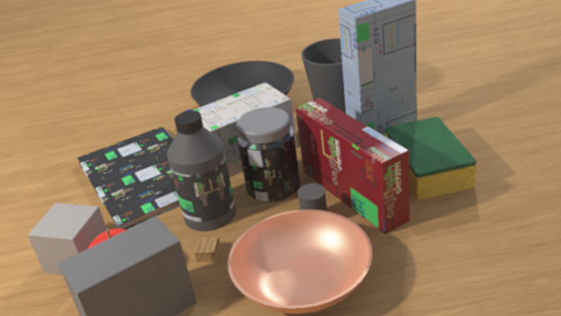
Input: I need to know if the block at pixel (64, 233) is closer than 60 inches to the camera.
a: No
b: Yes
Output: b
Input: the depth at the point at (205, 152)?
a: 13.9 inches
b: 28.3 inches
Output: b
Input: how much farther is the point at (102, 175) compared to the point at (460, 275)
a: 8.7 inches
b: 4.9 inches
Output: a
